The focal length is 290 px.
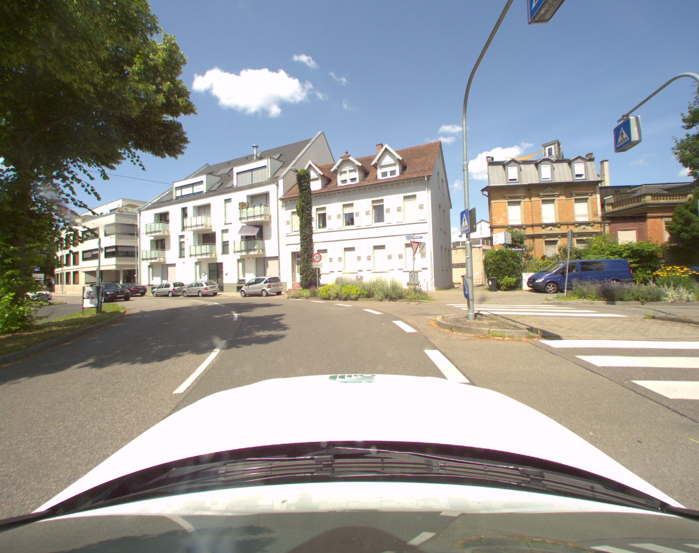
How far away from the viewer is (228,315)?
10988mm

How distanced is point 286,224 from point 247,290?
22.3ft

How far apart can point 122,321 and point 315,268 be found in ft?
33.7

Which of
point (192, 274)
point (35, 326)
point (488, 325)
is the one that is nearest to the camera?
point (488, 325)

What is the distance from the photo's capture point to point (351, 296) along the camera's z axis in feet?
52.3

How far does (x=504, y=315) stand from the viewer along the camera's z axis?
889cm

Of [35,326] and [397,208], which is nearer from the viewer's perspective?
[35,326]

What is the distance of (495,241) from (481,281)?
2308cm

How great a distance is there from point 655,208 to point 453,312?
80.0 feet

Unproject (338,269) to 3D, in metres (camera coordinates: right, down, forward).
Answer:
(-0.92, -0.62, 24.21)

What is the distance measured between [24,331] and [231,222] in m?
22.4

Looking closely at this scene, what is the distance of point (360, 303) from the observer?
1407cm

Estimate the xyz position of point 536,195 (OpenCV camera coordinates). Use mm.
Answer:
(14725, -6309, 22657)

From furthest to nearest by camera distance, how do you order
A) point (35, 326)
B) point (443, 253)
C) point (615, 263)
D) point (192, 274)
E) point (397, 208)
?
point (192, 274)
point (443, 253)
point (397, 208)
point (615, 263)
point (35, 326)

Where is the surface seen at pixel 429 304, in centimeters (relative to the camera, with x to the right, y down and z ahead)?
(356, 122, 1302)

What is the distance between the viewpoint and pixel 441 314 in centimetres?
937

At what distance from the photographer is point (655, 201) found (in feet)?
72.9

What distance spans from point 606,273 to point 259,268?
25924 mm

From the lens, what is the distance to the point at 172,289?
28.4 m

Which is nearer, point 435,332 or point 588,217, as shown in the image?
point 435,332

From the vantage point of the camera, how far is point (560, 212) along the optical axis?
22592 millimetres

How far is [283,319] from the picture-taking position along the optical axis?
30.5ft

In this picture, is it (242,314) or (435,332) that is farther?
(242,314)
